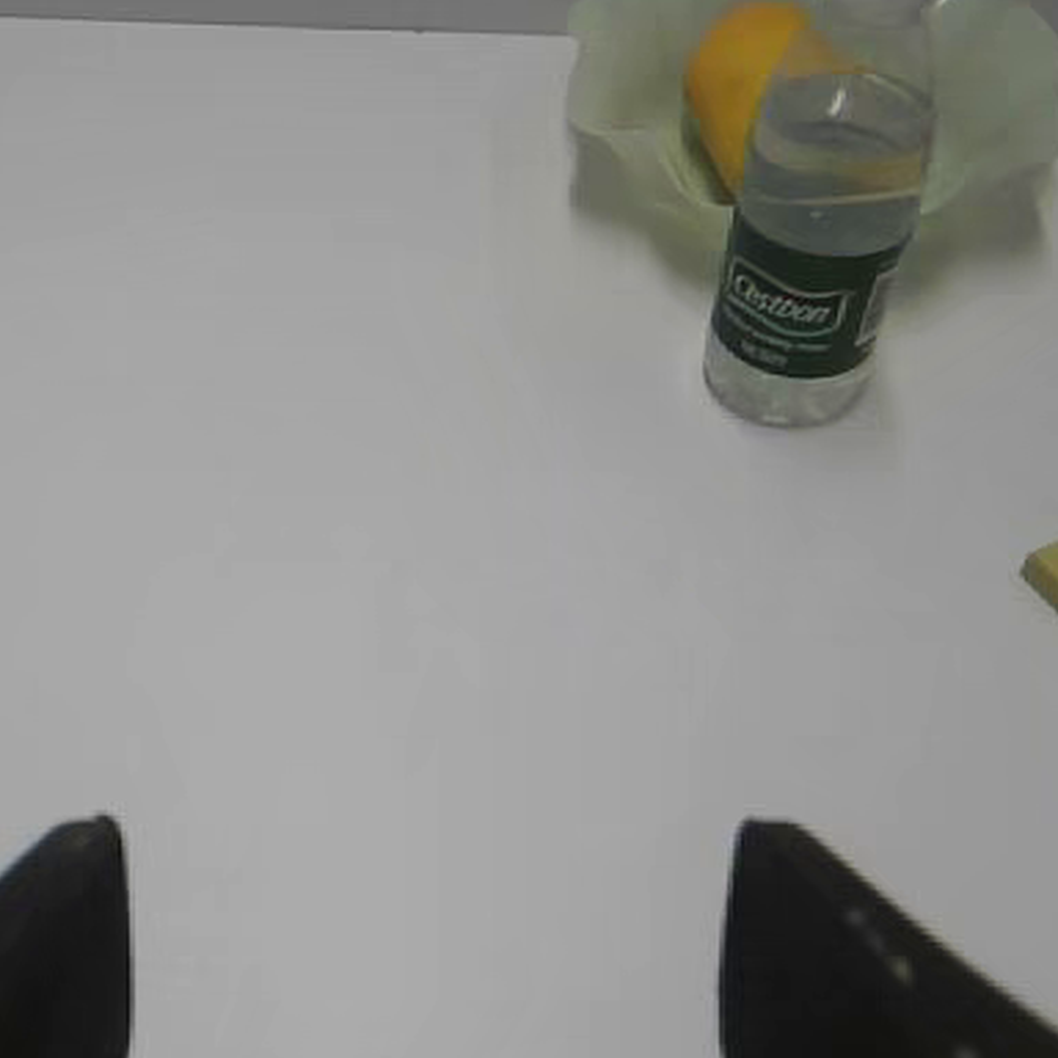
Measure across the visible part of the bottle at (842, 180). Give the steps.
True span ≈ 5.4 cm
Endpoints: (748, 159), (918, 198)
Apparent span = √((918 − 748)² + (198 − 159)²) = 174 px
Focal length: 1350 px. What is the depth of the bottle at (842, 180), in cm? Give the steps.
Distance = focal length × true span ÷ apparent span = 1350 × 5.4 ÷ 174 = 41.9 cm
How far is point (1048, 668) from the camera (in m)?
0.422
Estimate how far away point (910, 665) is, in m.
0.423
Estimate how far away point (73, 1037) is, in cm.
10.3
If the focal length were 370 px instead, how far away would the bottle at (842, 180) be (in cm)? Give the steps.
Distance = focal length × true span ÷ apparent span = 370 × 5.4 ÷ 174 = 11.5 cm
